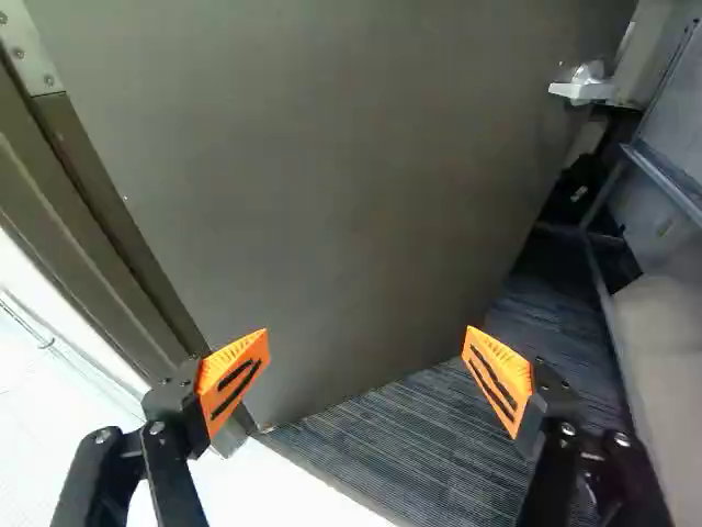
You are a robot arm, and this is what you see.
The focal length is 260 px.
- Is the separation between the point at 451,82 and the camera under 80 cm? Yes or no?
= yes
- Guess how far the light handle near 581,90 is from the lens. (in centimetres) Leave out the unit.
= 48
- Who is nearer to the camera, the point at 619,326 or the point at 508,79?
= point at 508,79
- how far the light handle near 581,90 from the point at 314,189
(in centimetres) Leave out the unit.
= 53
